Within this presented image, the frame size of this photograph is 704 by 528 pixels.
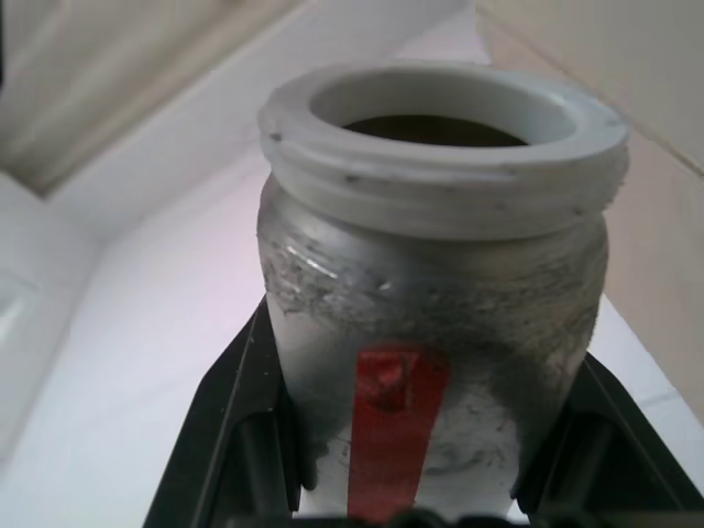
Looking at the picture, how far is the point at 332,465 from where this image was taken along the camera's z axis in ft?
0.213

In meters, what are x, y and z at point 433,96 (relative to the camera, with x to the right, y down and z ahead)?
(0.012, -0.025, 0.063)

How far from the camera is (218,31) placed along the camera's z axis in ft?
2.863

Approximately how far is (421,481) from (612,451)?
0.090ft

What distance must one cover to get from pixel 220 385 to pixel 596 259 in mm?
56

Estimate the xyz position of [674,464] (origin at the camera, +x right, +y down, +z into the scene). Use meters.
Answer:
(0.045, 0.028, 0.059)

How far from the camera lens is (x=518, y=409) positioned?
0.058 metres

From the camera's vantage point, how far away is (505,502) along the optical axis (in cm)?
6.9

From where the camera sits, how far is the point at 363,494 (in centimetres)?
6.7

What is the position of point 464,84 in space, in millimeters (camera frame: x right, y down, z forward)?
(16, -26, 61)

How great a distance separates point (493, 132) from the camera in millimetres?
65

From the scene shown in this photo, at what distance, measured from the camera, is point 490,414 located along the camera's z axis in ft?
0.187

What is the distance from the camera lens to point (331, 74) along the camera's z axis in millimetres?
62

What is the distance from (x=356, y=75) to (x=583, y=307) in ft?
0.147

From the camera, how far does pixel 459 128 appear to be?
6.6 cm

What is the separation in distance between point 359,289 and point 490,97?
3.4cm

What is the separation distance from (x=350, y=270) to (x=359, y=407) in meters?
0.018

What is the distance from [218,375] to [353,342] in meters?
0.025
